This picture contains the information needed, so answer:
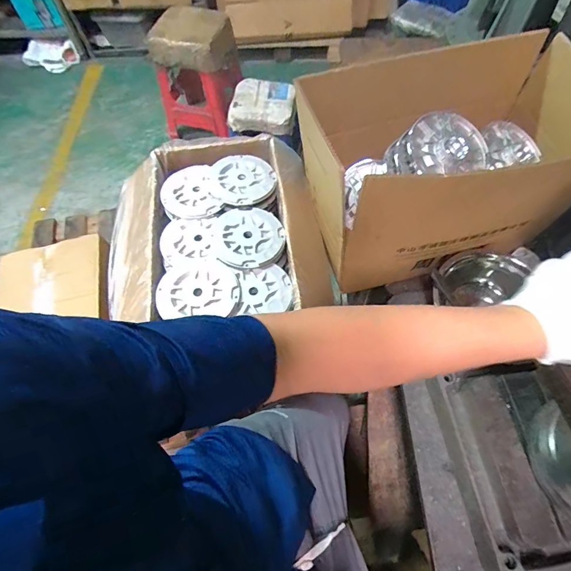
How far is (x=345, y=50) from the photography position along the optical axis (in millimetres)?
1241

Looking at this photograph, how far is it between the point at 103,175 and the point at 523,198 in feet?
6.021

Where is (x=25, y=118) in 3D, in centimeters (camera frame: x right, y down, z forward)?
(-139.2, -89.5, 210.4)

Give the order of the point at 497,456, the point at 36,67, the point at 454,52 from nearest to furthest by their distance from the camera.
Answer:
the point at 497,456
the point at 454,52
the point at 36,67

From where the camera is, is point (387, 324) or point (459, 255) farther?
point (459, 255)

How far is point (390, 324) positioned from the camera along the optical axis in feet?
1.117

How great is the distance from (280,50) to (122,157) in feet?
3.504

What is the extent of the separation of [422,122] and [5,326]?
574 mm

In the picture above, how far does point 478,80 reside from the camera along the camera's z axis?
2.272 ft

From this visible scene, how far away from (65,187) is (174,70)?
73.1 cm

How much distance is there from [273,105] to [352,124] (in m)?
1.006

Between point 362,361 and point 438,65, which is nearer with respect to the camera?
point 362,361

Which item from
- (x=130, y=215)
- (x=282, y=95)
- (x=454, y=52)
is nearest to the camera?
(x=454, y=52)

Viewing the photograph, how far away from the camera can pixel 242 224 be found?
2.355 ft

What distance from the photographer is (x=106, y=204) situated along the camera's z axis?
5.581 feet

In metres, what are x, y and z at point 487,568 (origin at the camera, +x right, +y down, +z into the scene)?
(0.301, 0.422, 0.518)

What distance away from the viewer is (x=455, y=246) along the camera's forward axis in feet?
2.251

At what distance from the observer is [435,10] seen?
1854 mm

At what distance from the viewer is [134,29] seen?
2204 millimetres

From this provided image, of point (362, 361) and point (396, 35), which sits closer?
point (362, 361)

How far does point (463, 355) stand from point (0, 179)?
2188 millimetres

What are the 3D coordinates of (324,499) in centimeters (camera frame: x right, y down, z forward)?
(6.4, 34.3, 57.7)

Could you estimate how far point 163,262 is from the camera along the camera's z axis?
0.694m
